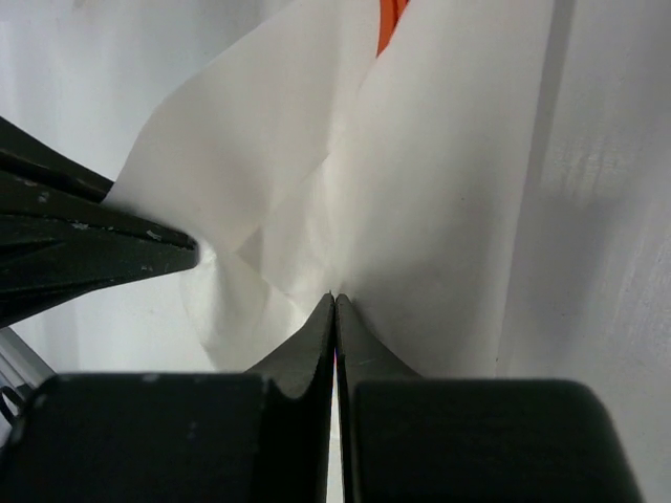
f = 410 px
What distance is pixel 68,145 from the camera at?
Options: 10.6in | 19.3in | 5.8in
10.6in
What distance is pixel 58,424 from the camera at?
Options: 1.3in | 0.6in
1.3in
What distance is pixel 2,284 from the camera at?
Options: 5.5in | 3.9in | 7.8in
3.9in
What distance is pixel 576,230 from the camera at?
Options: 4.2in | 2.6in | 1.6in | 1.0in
4.2in
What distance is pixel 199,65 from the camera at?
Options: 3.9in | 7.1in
7.1in
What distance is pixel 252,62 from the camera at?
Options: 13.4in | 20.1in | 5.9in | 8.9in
5.9in
